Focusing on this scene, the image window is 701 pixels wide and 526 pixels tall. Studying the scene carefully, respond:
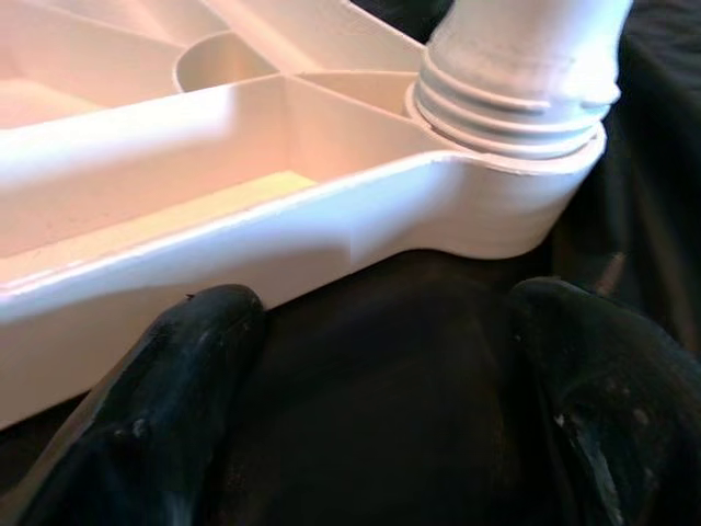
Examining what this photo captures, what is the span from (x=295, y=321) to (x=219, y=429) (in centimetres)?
3.4

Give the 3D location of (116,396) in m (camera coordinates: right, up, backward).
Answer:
(-0.032, -0.019, -0.061)

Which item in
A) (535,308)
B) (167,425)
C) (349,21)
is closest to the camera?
(167,425)

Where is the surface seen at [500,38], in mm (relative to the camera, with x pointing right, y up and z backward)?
(31, 45, -91)

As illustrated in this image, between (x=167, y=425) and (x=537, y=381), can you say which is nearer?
(x=167, y=425)

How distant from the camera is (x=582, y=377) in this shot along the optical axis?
70mm

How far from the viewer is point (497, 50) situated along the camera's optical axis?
0.300ft

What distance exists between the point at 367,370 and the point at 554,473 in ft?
0.133

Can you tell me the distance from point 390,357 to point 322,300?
0.073 feet

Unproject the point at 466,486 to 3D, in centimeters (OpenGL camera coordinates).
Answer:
(2.2, -4.3, -8.2)

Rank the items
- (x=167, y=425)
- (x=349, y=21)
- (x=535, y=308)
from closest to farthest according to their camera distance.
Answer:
1. (x=167, y=425)
2. (x=535, y=308)
3. (x=349, y=21)

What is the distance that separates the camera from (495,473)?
0.274 ft

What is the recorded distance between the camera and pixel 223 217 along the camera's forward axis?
8.2 cm

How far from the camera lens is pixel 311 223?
0.092 m

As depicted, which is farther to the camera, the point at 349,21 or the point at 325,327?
the point at 349,21

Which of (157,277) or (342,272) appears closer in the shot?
(157,277)

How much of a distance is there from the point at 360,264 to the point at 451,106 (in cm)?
4.3

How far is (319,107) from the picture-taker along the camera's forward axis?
0.426ft

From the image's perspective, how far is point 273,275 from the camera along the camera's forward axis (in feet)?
0.318

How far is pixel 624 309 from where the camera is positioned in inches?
2.77

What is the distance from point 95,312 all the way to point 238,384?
29 mm

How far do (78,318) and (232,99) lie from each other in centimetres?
7.7

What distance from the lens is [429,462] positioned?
8.4 cm
